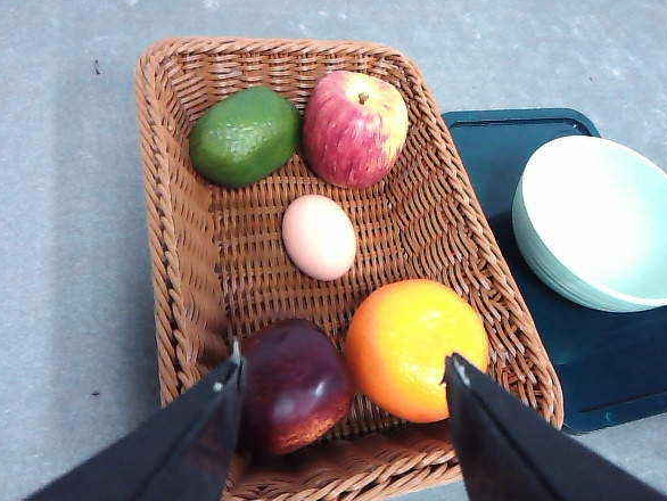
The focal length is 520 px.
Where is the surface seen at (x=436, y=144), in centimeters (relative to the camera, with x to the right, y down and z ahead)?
(7.0, -7.3, 35.1)

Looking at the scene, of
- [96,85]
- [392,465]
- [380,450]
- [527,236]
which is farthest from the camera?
[96,85]

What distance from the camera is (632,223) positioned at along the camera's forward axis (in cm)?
40.7

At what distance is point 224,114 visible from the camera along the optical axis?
320mm

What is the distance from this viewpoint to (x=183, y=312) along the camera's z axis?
25.4 centimetres

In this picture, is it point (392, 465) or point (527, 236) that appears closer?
point (392, 465)

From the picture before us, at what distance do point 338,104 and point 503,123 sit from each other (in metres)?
0.205

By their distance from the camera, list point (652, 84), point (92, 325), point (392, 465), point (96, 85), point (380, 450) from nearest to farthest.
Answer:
point (392, 465)
point (380, 450)
point (92, 325)
point (96, 85)
point (652, 84)

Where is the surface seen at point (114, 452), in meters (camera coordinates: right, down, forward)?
(-0.035, 0.032, 0.085)

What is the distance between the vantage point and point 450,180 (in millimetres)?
339

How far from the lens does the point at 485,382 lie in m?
0.110

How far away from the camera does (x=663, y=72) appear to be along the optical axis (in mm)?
563

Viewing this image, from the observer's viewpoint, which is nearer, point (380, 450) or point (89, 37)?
point (380, 450)

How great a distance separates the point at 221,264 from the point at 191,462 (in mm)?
244

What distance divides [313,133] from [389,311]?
5.27 inches

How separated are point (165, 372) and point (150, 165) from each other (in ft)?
0.392

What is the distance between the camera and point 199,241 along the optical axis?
1.022 ft

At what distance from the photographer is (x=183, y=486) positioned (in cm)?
8.9

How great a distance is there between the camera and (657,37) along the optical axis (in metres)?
0.599

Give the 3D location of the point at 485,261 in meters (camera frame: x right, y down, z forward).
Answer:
(0.092, 0.007, 0.310)

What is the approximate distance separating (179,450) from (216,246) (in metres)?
0.253

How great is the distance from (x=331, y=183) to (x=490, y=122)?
182 mm

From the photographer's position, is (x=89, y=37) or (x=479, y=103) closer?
(x=89, y=37)
